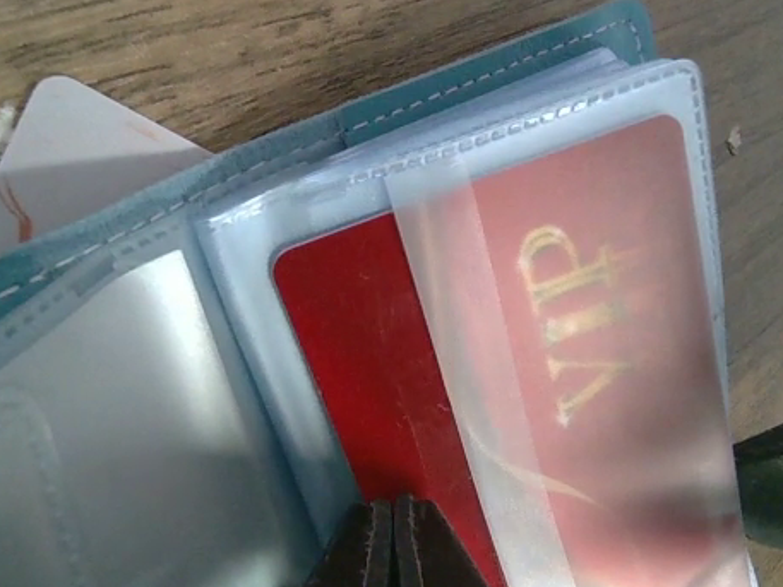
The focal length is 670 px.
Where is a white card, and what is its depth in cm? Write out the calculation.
Pixel: (72, 153)
Edge pixels: (25, 101), (81, 217)
Apparent span = sqrt((81 - 25)**2 + (217 - 101)**2) = 129 px
Actual span ~ 1.3 cm
Depth = focal length * actual span / apparent span = 670 * 1.3 / 129 = 6.8 cm
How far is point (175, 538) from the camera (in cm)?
8.2
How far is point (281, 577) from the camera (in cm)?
9.0
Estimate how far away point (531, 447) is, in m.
0.093
